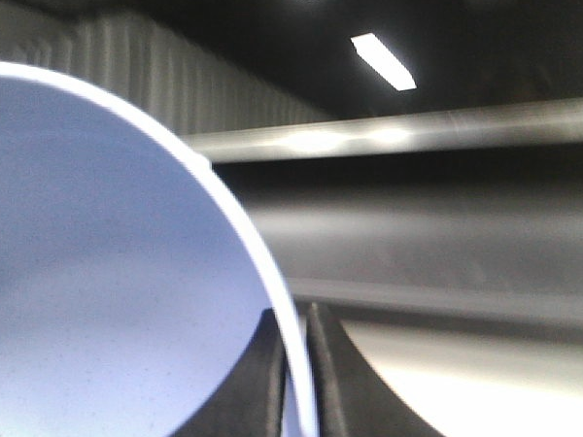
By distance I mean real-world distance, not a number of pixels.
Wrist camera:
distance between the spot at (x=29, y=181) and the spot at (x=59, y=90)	5 centimeters
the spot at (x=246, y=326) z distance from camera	15 centimeters
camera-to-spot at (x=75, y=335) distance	17 centimeters
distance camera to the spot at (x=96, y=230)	17 centimeters
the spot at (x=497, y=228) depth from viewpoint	34 centimeters
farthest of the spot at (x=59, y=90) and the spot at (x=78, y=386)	the spot at (x=78, y=386)
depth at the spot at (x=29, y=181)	16 centimeters
